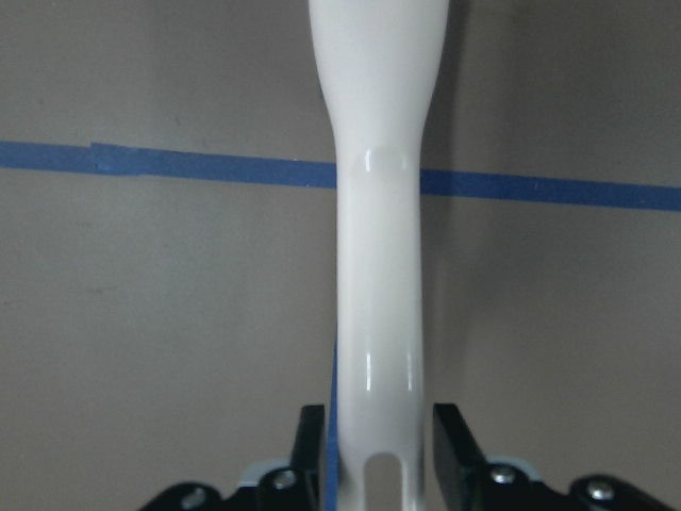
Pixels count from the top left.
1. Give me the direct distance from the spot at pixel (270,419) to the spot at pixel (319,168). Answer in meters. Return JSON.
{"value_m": 0.112}
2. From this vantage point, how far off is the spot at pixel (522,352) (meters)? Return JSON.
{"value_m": 0.218}
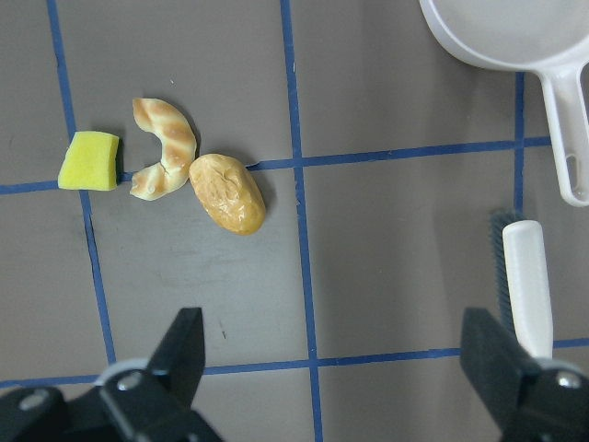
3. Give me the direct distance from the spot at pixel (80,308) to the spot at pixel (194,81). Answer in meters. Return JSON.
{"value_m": 0.285}
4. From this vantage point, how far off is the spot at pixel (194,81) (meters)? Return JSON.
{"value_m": 0.459}
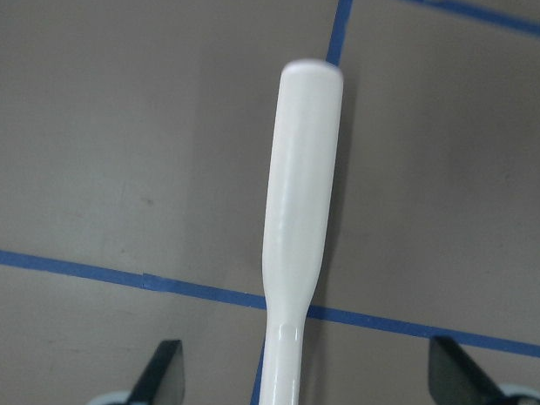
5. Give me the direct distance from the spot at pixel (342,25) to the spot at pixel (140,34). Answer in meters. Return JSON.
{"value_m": 0.142}
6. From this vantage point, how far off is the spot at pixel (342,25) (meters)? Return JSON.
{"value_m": 0.285}
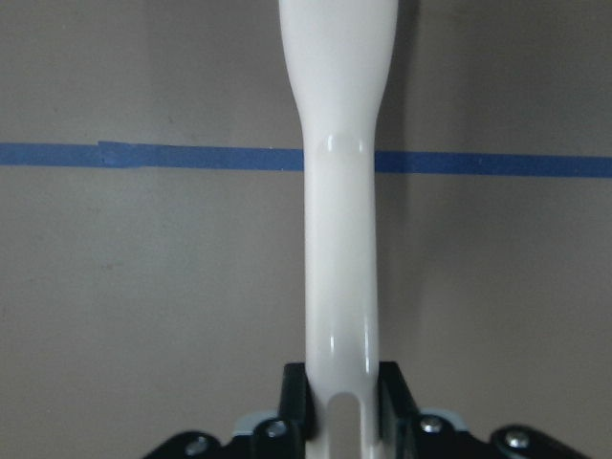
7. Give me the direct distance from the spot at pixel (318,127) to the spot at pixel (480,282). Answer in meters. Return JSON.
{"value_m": 0.129}
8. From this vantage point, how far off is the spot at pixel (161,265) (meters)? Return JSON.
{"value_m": 0.209}
